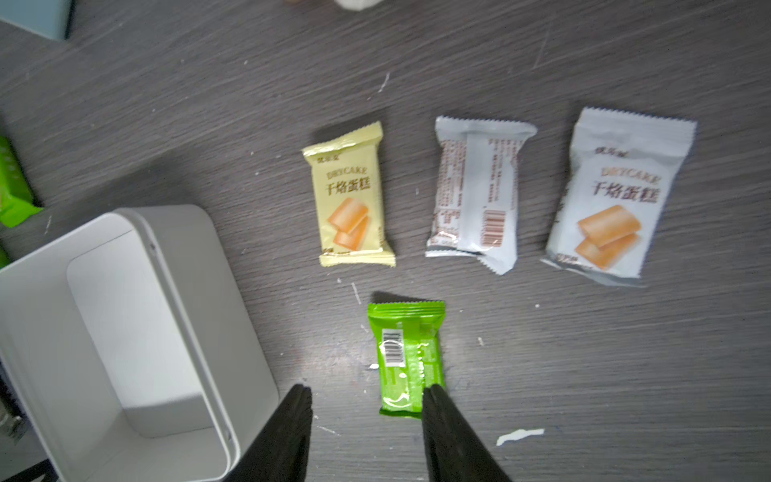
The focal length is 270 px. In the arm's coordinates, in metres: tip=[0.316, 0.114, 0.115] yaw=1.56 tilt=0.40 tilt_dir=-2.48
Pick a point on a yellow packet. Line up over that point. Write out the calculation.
Yellow packet: at (341, 159)
Going straight down, the gripper lands at: (414, 293)
Error right in the image ≈ -0.048 m
Error up in the image ≈ 0.086 m
Image right, in the arm's axes = (cos(yaw), sin(yaw)) = (cos(1.56), sin(1.56)) = (0.011, 1.000)
Image up, in the arm's axes = (-sin(yaw), cos(yaw)) = (-1.000, 0.011)
Move = error right × image right + error up × image up = -0.048 × (0.011, 1.000) + 0.086 × (-1.000, 0.011) = (-0.087, -0.047) m
New position = tip + move = (0.316, 0.114) + (-0.087, -0.047) = (0.229, 0.067) m
Distance to move = √((-0.087)² + (-0.047)²) = 0.099 m
Lined up already (within 0.02 m)? 0.099 ≥ 0.02, so no
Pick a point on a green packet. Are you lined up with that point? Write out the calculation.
Green packet: at (405, 323)
Going straight down, the gripper lands at: (414, 293)
Error right in the image ≈ -0.004 m
Error up in the image ≈ -0.018 m
Image right, in the arm's axes = (cos(yaw), sin(yaw)) = (cos(1.56), sin(1.56)) = (0.011, 1.000)
Image up, in the arm's axes = (-sin(yaw), cos(yaw)) = (-1.000, 0.011)
Move = error right × image right + error up × image up = -0.004 × (0.011, 1.000) + (-0.018) × (-1.000, 0.011) = (0.018, -0.004) m
New position = tip + move = (0.316, 0.114) + (0.018, -0.004) = (0.334, 0.110) m
Distance to move = √(0.018² + (-0.004)²) = 0.018 m
Lined up (within 0.02 m)? 0.018 < 0.02, so yes
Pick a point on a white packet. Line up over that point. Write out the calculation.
White packet: at (475, 211)
Going straight down, the gripper lands at: (414, 293)
Error right in the image ≈ 0.037 m
Error up in the image ≈ 0.056 m
Image right, in the arm's axes = (cos(yaw), sin(yaw)) = (cos(1.56), sin(1.56)) = (0.011, 1.000)
Image up, in the arm's axes = (-sin(yaw), cos(yaw)) = (-1.000, 0.011)
Move = error right × image right + error up × image up = 0.037 × (0.011, 1.000) + 0.056 × (-1.000, 0.011) = (-0.056, 0.038) m
New position = tip + move = (0.316, 0.114) + (-0.056, 0.038) = (0.260, 0.152) m
Distance to move = √((-0.056)² + 0.038²) = 0.068 m
Lined up already (within 0.02 m)? 0.068 ≥ 0.02, so no
